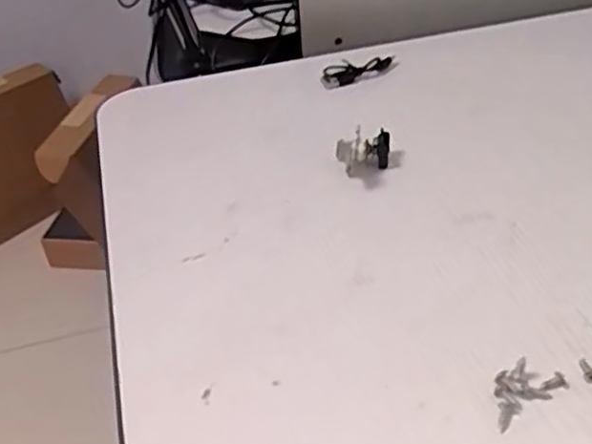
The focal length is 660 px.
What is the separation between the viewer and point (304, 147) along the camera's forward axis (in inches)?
18.34

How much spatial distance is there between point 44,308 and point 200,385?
1.195 m

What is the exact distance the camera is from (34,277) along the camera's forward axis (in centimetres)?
144.9

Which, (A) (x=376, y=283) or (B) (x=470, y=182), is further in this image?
(B) (x=470, y=182)

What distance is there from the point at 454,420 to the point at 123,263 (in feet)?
0.653

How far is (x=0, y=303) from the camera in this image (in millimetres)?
1426

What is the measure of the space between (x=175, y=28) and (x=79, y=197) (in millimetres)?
791

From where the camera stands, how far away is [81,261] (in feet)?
4.798

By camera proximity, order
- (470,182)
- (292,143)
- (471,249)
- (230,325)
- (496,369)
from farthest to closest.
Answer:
(292,143), (470,182), (471,249), (230,325), (496,369)

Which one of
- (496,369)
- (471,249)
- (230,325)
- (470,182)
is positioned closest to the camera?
(496,369)

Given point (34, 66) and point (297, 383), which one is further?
point (34, 66)

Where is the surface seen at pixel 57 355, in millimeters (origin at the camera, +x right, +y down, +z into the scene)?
(-485, 272, 1351)

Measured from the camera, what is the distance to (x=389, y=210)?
0.409 m

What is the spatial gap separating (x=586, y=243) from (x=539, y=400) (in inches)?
4.65

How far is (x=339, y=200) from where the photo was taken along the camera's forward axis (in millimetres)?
423

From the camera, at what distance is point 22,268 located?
57.73 inches

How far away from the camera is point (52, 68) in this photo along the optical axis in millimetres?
1601

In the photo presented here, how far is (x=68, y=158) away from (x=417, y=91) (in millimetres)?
963

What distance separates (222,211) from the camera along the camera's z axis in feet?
1.354

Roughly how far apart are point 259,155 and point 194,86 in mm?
137

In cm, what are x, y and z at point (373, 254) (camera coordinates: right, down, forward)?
(4.4, 1.8, 37.8)

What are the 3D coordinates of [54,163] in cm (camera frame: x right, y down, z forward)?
(-48.2, -11.7, 131.8)

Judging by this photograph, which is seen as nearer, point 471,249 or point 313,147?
point 471,249
